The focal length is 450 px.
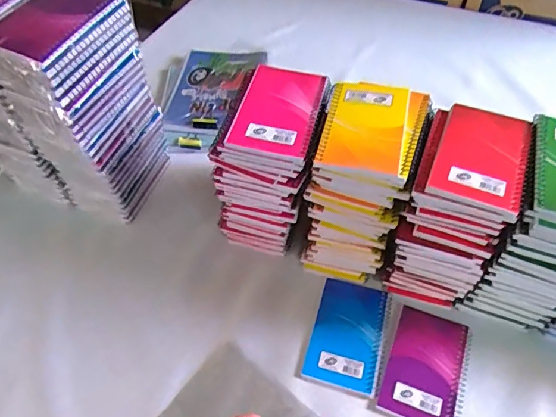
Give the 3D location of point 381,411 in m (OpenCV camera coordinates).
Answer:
(0.113, 0.221, 0.496)

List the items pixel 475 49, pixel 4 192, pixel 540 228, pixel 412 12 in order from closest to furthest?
pixel 540 228, pixel 4 192, pixel 475 49, pixel 412 12

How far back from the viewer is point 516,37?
3.193ft

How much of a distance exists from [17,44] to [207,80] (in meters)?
0.433

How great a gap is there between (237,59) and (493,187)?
2.031 feet

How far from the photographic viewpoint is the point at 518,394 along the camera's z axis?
50.1cm

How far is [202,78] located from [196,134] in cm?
14.3

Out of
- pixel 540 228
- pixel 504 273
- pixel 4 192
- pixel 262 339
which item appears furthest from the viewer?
pixel 4 192

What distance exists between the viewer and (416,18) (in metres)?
1.021

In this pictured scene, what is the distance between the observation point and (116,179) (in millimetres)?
598

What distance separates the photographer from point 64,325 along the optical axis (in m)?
0.567

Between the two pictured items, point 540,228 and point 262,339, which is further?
point 262,339

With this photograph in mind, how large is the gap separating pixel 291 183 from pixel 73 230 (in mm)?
363

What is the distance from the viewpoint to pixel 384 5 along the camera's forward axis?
3.473 ft

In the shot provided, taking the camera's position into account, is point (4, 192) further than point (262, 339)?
Yes

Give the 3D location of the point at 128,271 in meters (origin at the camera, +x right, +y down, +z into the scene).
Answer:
(-0.204, 0.086, 0.619)

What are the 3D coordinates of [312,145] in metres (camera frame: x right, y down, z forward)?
(0.035, -0.063, 0.453)

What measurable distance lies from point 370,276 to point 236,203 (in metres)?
0.201

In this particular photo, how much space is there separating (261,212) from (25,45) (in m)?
0.302

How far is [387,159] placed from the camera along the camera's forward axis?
436 mm

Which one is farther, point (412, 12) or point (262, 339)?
point (412, 12)

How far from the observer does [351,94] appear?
1.637 feet

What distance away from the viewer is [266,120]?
475 millimetres
